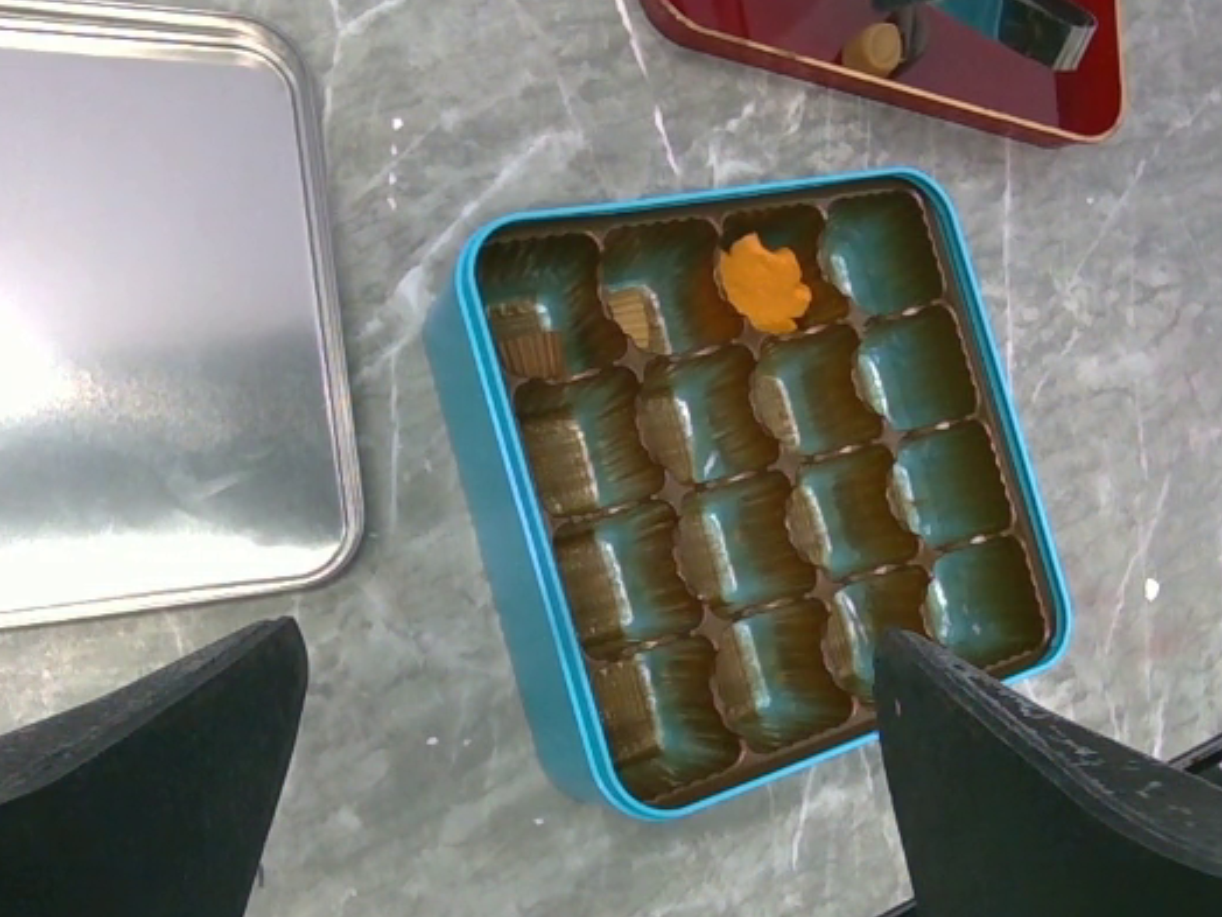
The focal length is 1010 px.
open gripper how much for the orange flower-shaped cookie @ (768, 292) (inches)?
Approximately 1.3 inches.
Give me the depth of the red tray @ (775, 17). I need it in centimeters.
40.9 centimeters.
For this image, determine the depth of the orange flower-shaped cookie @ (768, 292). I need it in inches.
Roughly 13.8 inches.
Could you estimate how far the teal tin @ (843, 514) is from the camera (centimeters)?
Roughly 35.9 centimeters from the viewpoint.
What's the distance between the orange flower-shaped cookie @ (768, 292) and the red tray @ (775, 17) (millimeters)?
About 139 millimeters.
